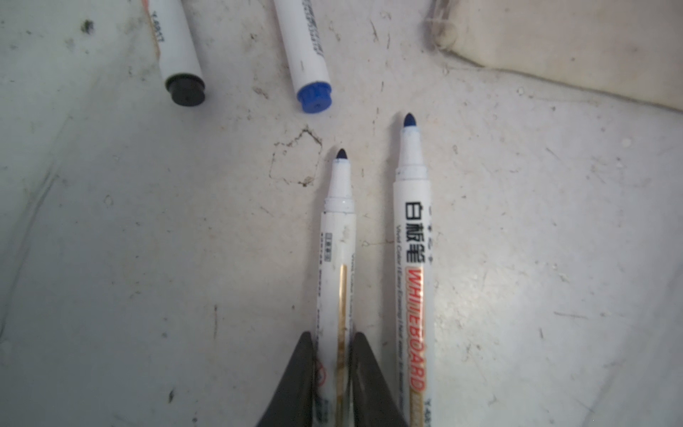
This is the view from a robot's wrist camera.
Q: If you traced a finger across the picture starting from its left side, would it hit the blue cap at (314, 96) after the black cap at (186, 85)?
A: yes
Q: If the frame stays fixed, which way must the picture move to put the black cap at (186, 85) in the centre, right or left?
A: right
